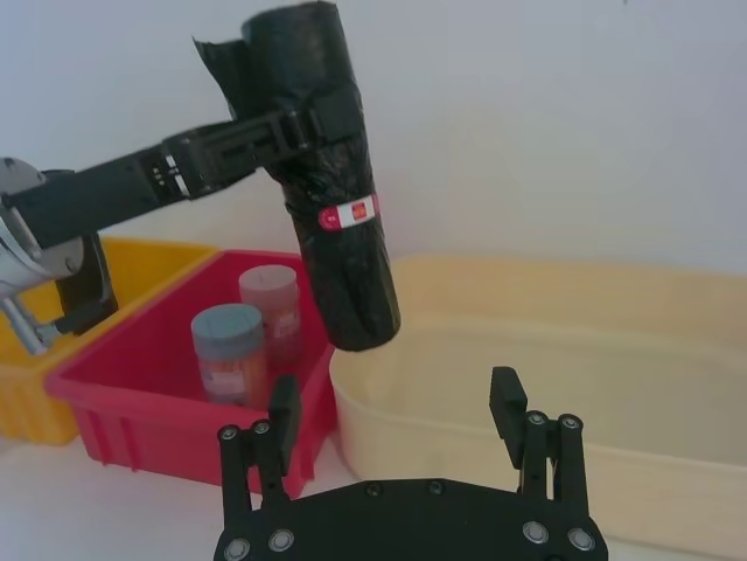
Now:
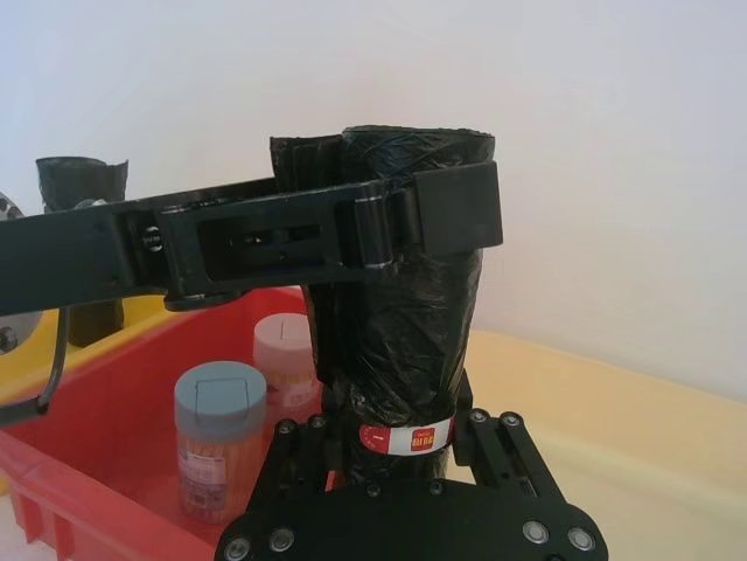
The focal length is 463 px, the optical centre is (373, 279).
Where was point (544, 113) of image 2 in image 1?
[438, 66]
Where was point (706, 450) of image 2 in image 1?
[604, 307]
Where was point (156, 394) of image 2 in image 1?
[168, 351]
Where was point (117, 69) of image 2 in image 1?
[54, 85]
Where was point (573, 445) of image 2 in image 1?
[509, 327]
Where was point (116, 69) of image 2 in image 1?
[53, 85]
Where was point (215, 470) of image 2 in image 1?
[235, 382]
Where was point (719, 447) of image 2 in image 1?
[612, 302]
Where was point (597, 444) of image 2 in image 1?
[526, 322]
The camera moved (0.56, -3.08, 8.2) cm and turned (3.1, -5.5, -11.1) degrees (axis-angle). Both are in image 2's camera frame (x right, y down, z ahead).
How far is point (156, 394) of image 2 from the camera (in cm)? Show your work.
In image 1: (168, 351)
Lens distortion: small
Corrected for the turn = (168, 351) rotated by (-3.1, 5.5, 11.1) degrees = (206, 338)
Parallax in y = 338 − 394 = -56 px
Pixels from centre = 338 − 279 = 59 px
Depth = (focal length × move down − pixels from centre × move ahead) / parallax = (463 × (-3.08) − 59 × 8.2) / (-56) = (-1426.04 − 483.8) / (-56) = -1909.84 / (-56) = 34.1 cm
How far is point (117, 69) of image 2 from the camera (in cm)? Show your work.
In image 1: (54, 85)
Lens distortion: small
Corrected for the turn = (54, 85) rotated by (-3.1, 5.5, 11.1) degrees = (158, 74)
Parallax in x = 158 − 117 = 41 px
Pixels from centre = 158 − 373 = -215 px
Depth = (focal length × move right − pixels from centre × move ahead) / parallax = (463 × 0.56 − (-215) × 8.2) / 41 = (259.28 − (-1763)) / 41 = 2022.28 / 41 = 49.3 cm
